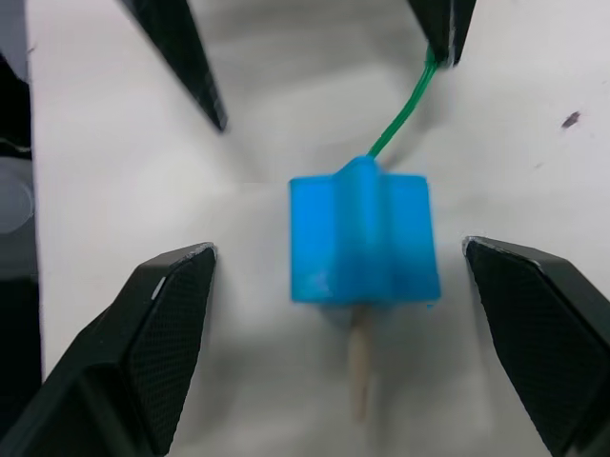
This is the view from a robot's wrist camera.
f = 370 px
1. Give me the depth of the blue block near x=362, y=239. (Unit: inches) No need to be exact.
3 in
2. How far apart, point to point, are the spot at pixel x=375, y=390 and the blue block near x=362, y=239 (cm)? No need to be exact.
4 cm
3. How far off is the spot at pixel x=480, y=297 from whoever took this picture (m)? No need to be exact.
0.10 m
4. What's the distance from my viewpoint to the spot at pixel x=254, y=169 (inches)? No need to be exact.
4 in
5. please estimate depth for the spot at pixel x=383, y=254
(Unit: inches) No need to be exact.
3 in
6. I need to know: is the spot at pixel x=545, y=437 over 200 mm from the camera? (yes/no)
No
